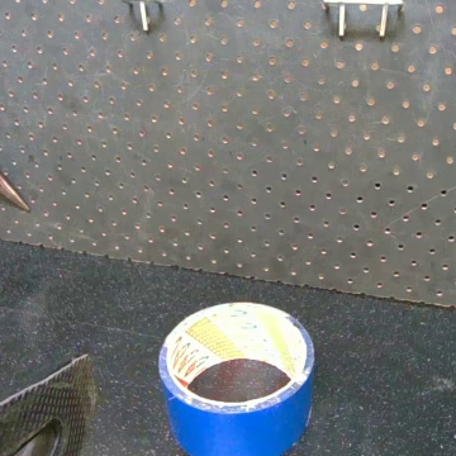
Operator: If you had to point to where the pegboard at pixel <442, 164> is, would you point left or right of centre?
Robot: right
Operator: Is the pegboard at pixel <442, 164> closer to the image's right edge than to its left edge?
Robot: yes
